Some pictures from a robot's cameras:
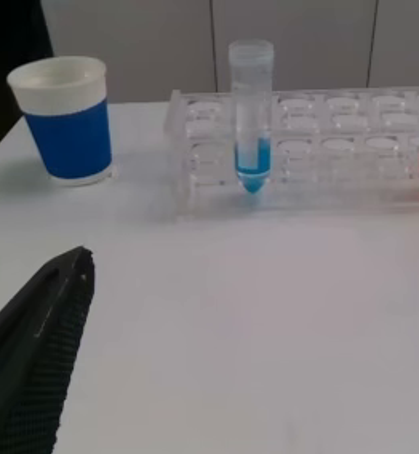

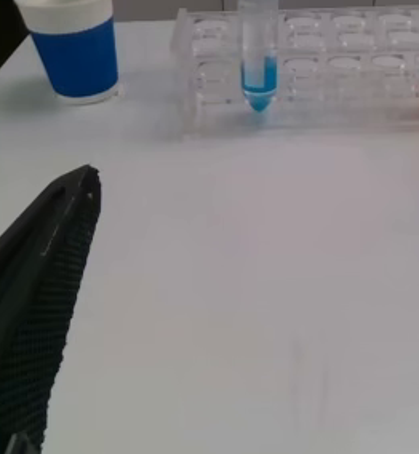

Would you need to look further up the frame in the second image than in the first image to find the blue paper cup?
yes
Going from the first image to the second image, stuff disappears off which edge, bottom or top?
top
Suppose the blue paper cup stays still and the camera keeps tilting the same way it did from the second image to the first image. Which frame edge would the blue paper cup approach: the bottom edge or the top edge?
the bottom edge
